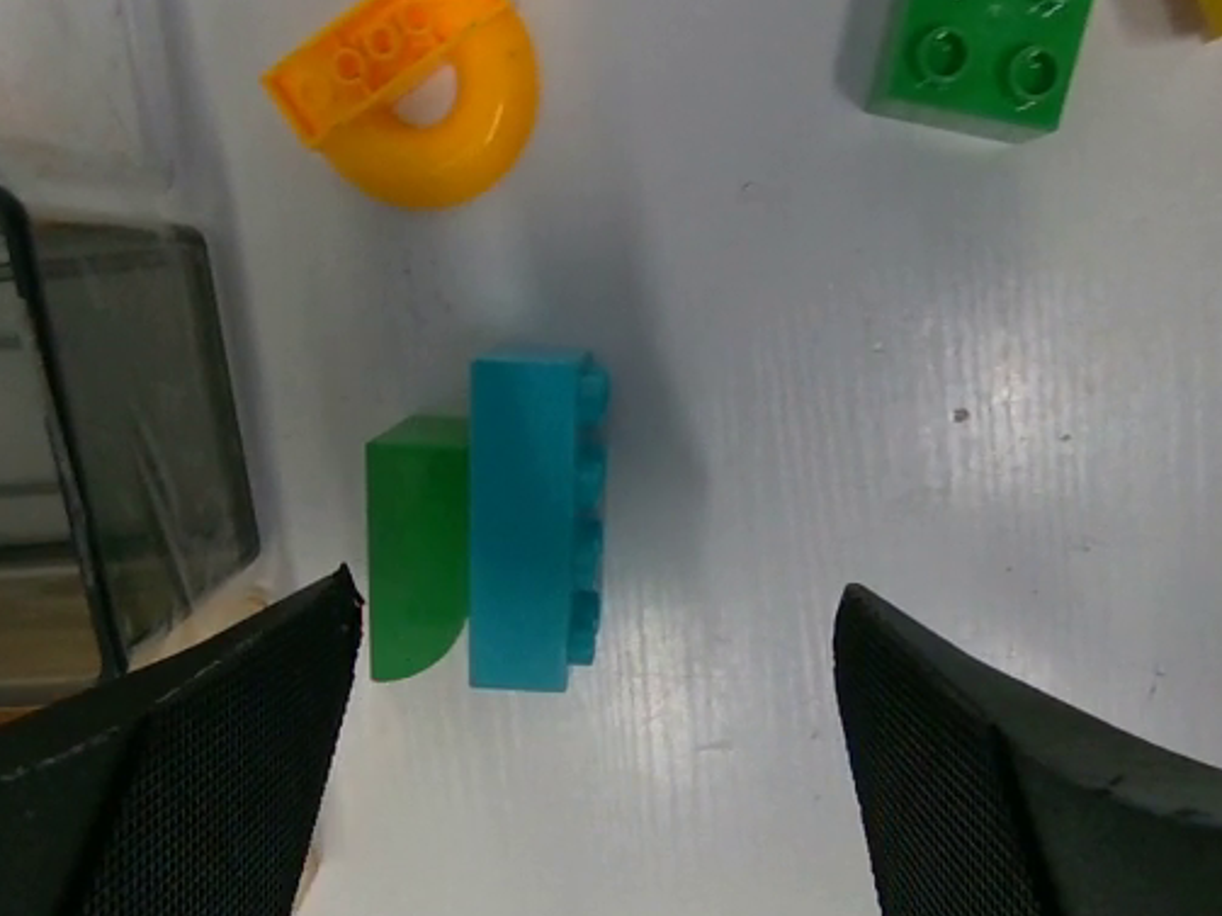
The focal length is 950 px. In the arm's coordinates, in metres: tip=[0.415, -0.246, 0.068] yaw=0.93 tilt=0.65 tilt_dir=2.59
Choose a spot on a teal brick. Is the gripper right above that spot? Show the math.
Teal brick: pixel (530, 521)
Spot straight below the gripper: (616, 525)
Error right in the picture ≈ -0.013 m
Error up in the picture ≈ 0.006 m
Picture right, in the arm's axes = (cos(yaw), sin(yaw)) = (cos(0.93), sin(0.93)) = (0.598, 0.802)
Picture up, in the arm's axes = (-sin(yaw), cos(yaw)) = (-0.802, 0.598)
Move = error right * picture right + error up * picture up = -0.013 * (0.598, 0.802) + 0.006 * (-0.802, 0.598) = (-0.013, -0.007) m
Goal = tip + move = (0.415, -0.246) + (-0.013, -0.007) = (0.402, -0.253) m
Distance to move = sqrt((-0.013)^2 + (-0.007)^2) = 0.015 m
Lined up (within 0.02 m)? 0.015 < 0.02, so yes
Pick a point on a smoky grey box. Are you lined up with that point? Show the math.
Smoky grey box: pixel (61, 399)
Spot straight below the gripper: (616, 525)
Error right in the picture ≈ -0.078 m
Error up in the picture ≈ 0.031 m
Picture right, in the arm's axes = (cos(yaw), sin(yaw)) = (cos(0.93), sin(0.93)) = (0.598, 0.802)
Picture up, in the arm's axes = (-sin(yaw), cos(yaw)) = (-0.802, 0.598)
Move = error right * picture right + error up * picture up = -0.078 * (0.598, 0.802) + 0.031 * (-0.802, 0.598) = (-0.072, -0.044) m
Goal = tip + move = (0.415, -0.246) + (-0.072, -0.044) = (0.343, -0.290) m
Distance to move = sqrt((-0.072)^2 + (-0.044)^2) = 0.084 m
Lined up (within 0.02 m)? 0.084 >= 0.02, so no
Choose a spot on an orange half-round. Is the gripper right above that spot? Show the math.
Orange half-round: pixel (409, 98)
Spot straight below the gripper: (616, 525)
Error right in the picture ≈ -0.042 m
Error up in the picture ≈ 0.083 m
Picture right, in the arm's axes = (cos(yaw), sin(yaw)) = (cos(0.93), sin(0.93)) = (0.598, 0.802)
Picture up, in the arm's axes = (-sin(yaw), cos(yaw)) = (-0.802, 0.598)
Move = error right * picture right + error up * picture up = -0.042 * (0.598, 0.802) + 0.083 * (-0.802, 0.598) = (-0.092, 0.016) m
Goal = tip + move = (0.415, -0.246) + (-0.092, 0.016) = (0.323, -0.230) m
Distance to move = sqrt((-0.092)^2 + 0.016^2) = 0.093 m
Lined up (within 0.02 m)? 0.093 >= 0.02, so no
